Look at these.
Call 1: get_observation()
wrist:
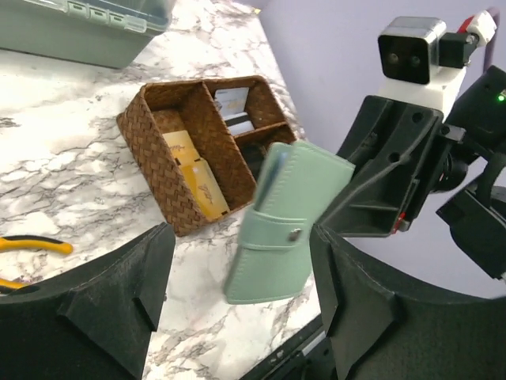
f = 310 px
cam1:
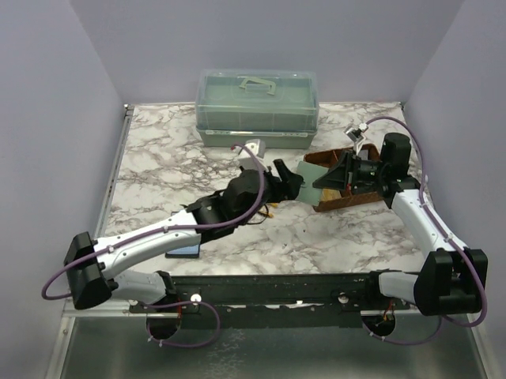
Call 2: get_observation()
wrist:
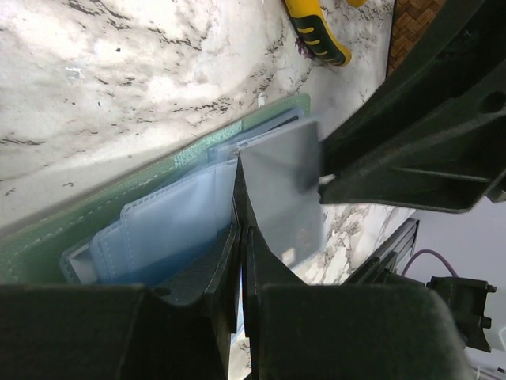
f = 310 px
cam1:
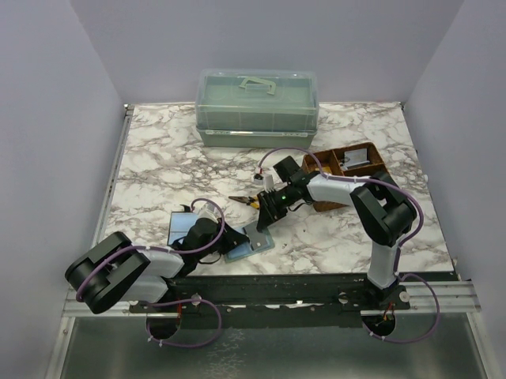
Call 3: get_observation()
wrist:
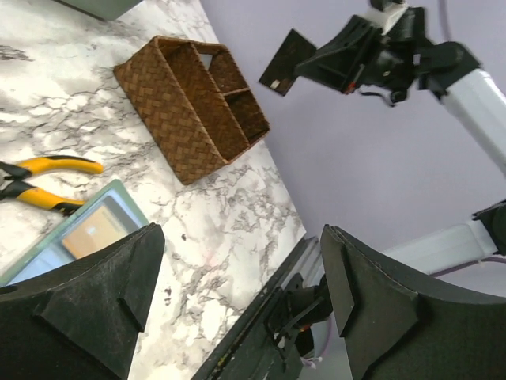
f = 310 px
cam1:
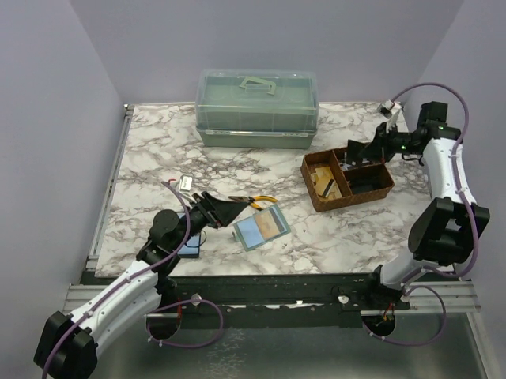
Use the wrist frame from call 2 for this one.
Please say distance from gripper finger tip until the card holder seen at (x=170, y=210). About 4.5 cm.
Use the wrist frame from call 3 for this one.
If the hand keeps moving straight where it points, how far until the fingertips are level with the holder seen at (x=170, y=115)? Around 26.3 cm forward.
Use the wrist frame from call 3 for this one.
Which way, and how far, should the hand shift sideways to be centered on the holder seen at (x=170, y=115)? Best guess: 10.6 cm to the left.
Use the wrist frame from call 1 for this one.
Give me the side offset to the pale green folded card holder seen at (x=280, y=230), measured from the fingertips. It comes to 2.1 cm to the right.
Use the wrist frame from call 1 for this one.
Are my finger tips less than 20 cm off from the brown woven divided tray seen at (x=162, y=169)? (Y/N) N.
